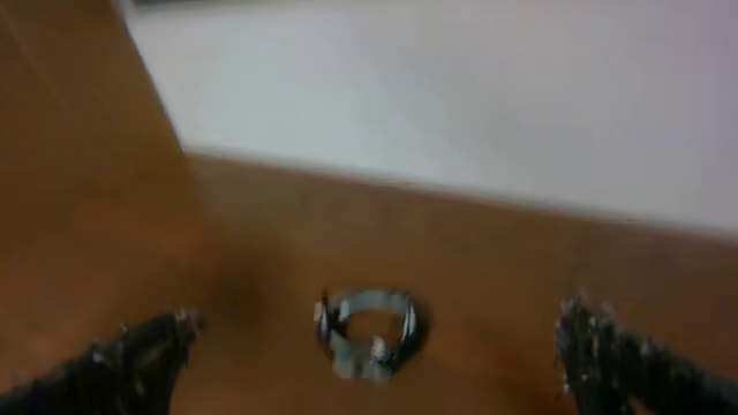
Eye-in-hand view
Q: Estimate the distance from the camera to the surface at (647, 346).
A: 6.9 cm
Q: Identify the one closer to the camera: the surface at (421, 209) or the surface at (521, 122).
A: the surface at (521, 122)
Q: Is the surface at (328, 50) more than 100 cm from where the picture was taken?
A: nope
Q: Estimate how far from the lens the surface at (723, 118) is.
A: 47.6 cm
